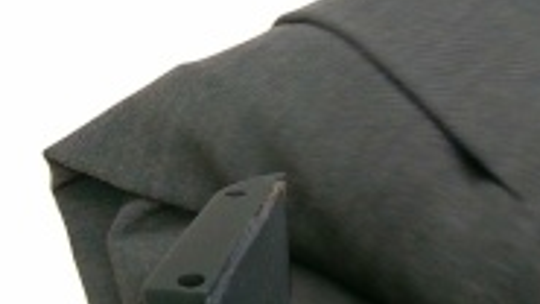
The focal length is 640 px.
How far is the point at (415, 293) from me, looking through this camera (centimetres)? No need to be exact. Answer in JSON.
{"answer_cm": 13}
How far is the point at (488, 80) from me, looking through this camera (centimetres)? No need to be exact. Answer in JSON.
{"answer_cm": 17}
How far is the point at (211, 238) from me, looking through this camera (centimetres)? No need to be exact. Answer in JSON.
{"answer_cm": 8}
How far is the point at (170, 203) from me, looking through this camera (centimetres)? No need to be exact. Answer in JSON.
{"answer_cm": 15}
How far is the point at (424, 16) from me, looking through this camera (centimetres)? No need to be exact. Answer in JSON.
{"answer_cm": 19}
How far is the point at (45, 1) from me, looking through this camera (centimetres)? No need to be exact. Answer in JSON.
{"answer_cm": 22}
